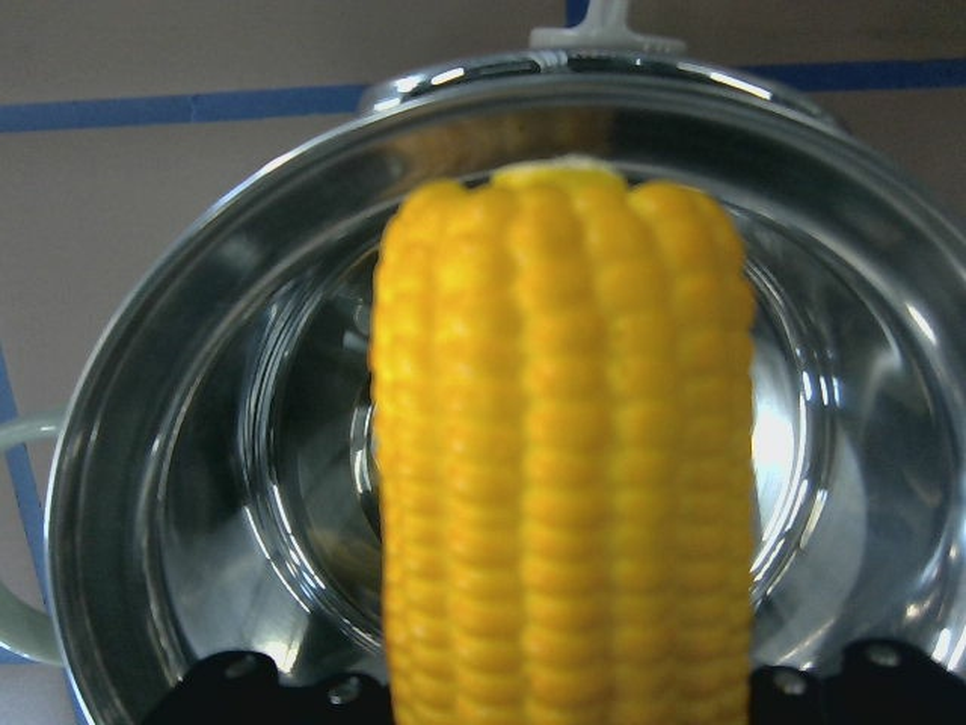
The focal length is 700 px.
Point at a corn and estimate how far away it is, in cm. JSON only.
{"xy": [562, 351], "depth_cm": 8.4}
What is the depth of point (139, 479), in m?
0.159
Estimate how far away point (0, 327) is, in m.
0.280
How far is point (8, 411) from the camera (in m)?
0.291
